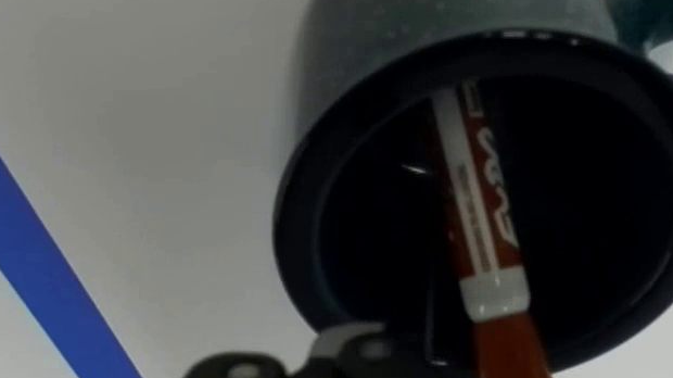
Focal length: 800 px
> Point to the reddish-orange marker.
x=491, y=247
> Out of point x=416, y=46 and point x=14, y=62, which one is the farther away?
Point x=14, y=62
